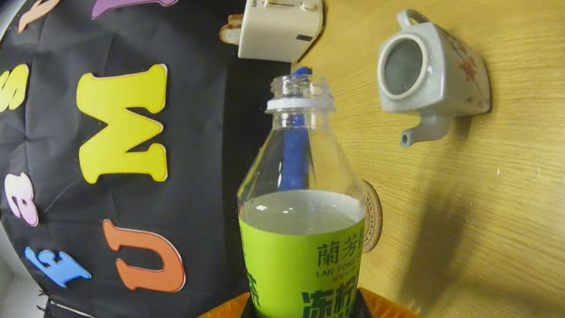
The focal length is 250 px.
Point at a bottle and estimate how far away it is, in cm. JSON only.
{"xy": [302, 211], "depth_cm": 9.2}
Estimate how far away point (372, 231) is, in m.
0.274
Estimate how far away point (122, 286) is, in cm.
63.5
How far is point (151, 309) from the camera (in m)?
0.664
